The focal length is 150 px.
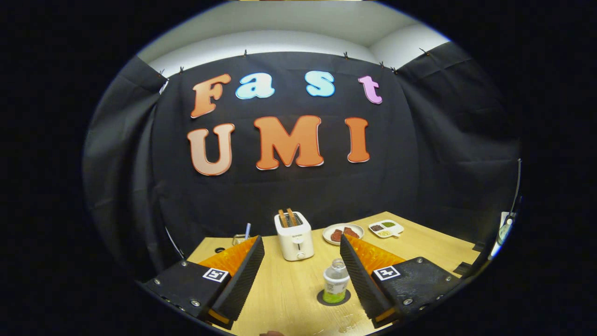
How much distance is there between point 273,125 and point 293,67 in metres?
0.520

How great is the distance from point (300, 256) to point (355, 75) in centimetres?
130.4

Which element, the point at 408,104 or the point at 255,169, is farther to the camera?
the point at 408,104

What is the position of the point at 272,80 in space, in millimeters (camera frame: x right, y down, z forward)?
(-178, -642, 735)

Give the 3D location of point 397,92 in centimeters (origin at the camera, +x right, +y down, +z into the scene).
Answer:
(84.6, -83.6, 97.0)

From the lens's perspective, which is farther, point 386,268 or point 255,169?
point 255,169

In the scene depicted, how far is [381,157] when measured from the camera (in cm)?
90.7

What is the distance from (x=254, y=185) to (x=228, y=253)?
65.1 cm

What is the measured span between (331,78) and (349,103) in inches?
9.51

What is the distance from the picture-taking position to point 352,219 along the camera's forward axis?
0.861m

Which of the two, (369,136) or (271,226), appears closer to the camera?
(271,226)

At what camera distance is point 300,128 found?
0.766 m

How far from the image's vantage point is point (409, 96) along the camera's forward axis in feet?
3.091

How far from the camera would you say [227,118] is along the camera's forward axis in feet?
2.267

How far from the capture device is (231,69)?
0.679 meters

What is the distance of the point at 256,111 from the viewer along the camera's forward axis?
72.1 cm

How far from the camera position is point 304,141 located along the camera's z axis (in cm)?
77.3
